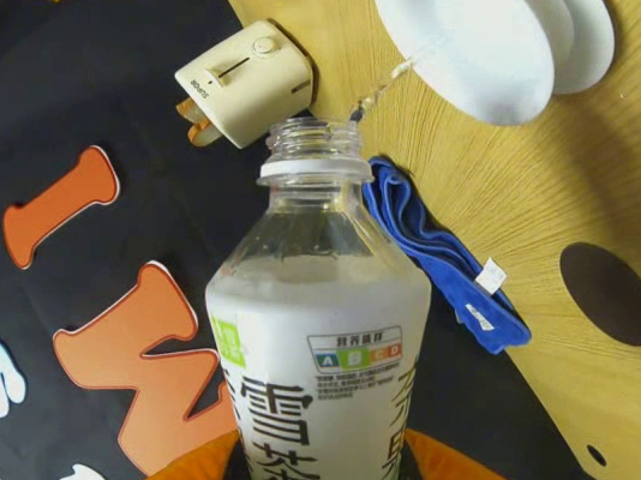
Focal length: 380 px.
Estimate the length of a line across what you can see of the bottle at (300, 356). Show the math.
Physical size ≈ 4.8 cm
Edge pixels: (217, 345), (414, 372)
Size in the image = √((414 − 217)² + (372 − 345)²) = 199 px
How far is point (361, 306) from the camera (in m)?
0.078
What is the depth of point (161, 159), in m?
0.568
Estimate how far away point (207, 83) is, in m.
0.395
